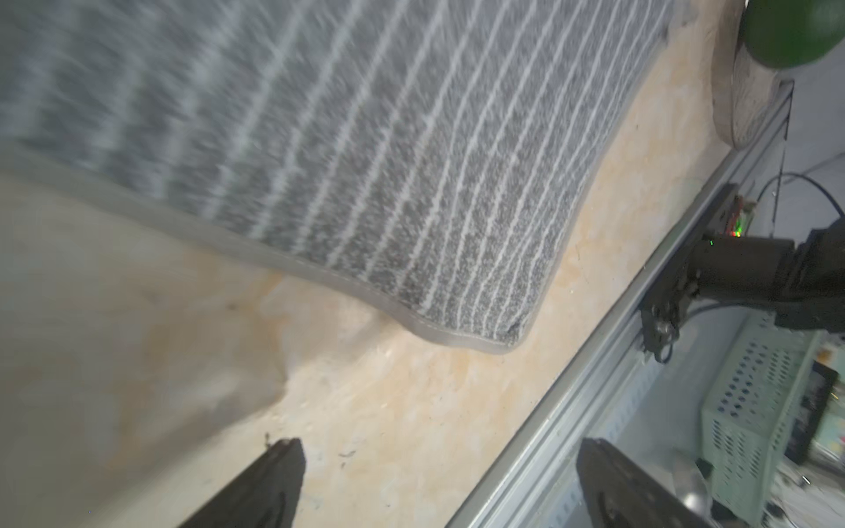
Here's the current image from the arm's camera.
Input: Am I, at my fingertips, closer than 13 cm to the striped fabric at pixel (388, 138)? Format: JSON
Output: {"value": true}
